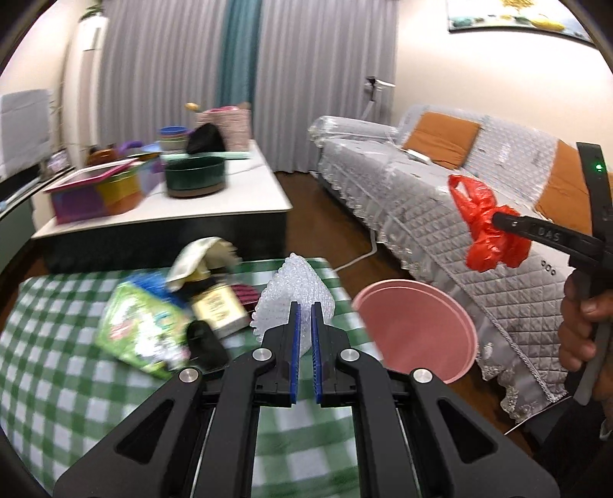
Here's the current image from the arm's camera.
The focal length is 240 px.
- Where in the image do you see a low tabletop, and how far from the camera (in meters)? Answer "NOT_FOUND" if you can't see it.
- (x=161, y=207), 0.37 metres
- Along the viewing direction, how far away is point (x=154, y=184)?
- 0.45 metres.
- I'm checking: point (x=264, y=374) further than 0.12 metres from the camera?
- no
